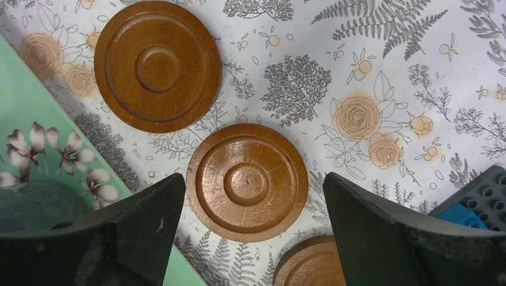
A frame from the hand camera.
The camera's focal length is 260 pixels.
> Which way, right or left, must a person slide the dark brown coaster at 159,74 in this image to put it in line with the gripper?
right
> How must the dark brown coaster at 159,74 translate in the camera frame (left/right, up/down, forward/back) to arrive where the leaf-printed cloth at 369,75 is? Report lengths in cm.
right: 18.2, down: 0.2 and back: 0.3
